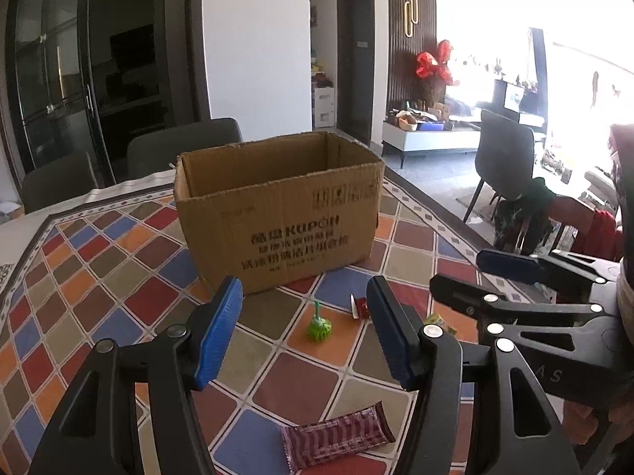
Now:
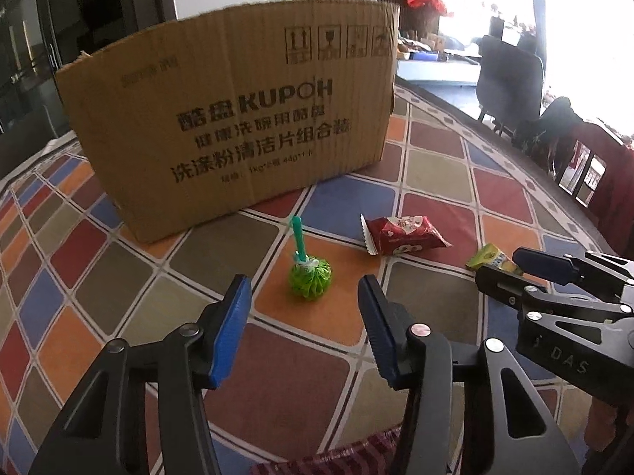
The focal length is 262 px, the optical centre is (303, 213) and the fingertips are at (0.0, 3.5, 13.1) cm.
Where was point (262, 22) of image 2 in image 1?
[302, 188]
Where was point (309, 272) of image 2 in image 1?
[320, 326]
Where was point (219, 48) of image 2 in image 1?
[277, 202]
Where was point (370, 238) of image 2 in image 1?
[355, 309]
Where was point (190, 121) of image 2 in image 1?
[257, 239]
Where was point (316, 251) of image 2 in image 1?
[323, 314]
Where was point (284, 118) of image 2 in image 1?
[310, 238]
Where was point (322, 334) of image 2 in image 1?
[324, 359]
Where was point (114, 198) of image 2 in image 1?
[202, 275]
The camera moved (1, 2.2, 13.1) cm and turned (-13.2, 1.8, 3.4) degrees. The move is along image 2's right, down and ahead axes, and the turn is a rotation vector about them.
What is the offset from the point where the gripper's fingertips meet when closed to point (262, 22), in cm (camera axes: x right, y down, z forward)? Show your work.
In image 1: (302, 188)
Lens distortion: too large to triangulate
Estimated depth ≈ 11.5 cm
Right of the camera ≈ -2.3 cm
Down from the camera ≈ -10.6 cm
Offset = (right, down, depth) - fingertips = (-2.3, -10.6, 11.5) - (0.0, 3.5, 13.1) = (-2.3, -14.1, -1.6) cm
Between the fingers? no
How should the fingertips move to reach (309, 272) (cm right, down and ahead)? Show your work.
In image 1: (320, 326)
Lens distortion: too large to triangulate
Estimated depth ≈ 13.9 cm
Right of the camera = (x - centre x) * depth / focal length = (309 - 303) * 13.9 / 262 = 0.3 cm
Down from the camera = (y - centre y) * depth / focal length = (272 - 213) * 13.9 / 262 = 3.1 cm
Offset = (right, down, depth) - fingertips = (0.3, 3.1, 13.9) - (0.0, 3.5, 13.1) = (0.3, -0.4, 0.8) cm
Between the fingers? maybe
